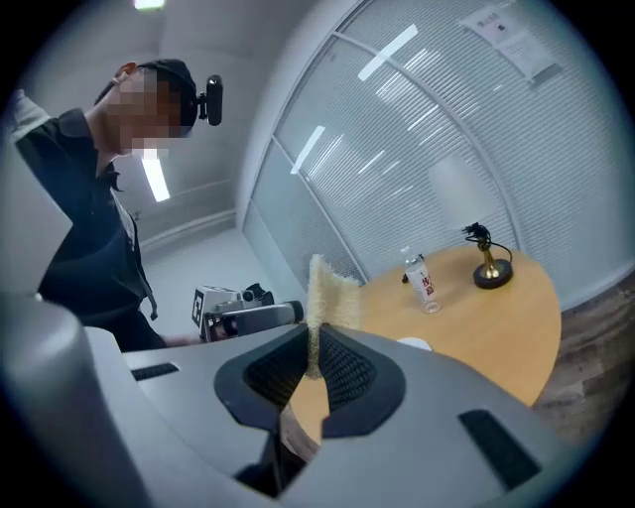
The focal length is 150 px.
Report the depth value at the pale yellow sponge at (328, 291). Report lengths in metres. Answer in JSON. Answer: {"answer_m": 0.13}
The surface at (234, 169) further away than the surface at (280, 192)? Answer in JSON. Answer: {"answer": true}
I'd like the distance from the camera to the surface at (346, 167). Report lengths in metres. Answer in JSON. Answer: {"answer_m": 1.00}
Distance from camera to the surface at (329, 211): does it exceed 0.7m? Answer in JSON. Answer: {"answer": true}
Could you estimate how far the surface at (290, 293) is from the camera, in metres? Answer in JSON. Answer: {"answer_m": 2.65}
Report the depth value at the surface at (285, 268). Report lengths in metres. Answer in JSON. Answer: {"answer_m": 2.39}
